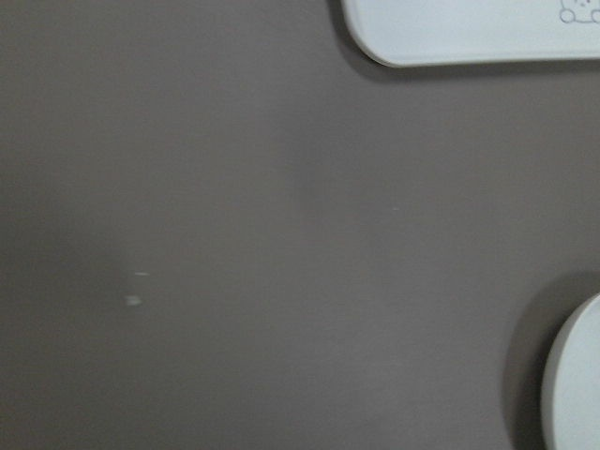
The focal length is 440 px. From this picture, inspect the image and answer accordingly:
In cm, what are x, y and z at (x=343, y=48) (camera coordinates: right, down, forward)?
(3.0, -12.3, 29.9)

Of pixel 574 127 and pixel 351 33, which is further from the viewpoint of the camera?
pixel 574 127

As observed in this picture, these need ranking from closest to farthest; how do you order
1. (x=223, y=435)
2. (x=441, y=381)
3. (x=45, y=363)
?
1. (x=45, y=363)
2. (x=223, y=435)
3. (x=441, y=381)

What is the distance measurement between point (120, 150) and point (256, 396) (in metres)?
0.166

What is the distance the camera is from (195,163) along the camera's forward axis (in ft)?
0.851

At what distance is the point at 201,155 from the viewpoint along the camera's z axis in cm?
26.1

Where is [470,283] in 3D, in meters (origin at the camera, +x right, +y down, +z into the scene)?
(0.128, 0.042, 0.330)

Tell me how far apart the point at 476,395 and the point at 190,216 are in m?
0.248

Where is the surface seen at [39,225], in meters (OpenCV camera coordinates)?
(-0.137, -0.001, 0.229)

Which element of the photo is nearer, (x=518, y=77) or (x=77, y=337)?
(x=77, y=337)

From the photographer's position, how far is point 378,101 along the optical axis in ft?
1.008

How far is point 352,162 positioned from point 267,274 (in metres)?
0.096

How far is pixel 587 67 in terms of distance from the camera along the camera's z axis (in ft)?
1.277

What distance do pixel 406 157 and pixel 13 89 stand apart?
243mm

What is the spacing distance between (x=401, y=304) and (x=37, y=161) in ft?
0.792

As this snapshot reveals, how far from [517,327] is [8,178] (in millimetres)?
359

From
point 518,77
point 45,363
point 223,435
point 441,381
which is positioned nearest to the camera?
point 45,363

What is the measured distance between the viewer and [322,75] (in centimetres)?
29.2

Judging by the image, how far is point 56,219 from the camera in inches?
9.13

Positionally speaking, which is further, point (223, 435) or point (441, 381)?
point (441, 381)

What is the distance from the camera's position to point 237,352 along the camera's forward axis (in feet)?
0.867

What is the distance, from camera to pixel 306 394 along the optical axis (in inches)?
10.99

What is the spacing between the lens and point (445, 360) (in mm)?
319
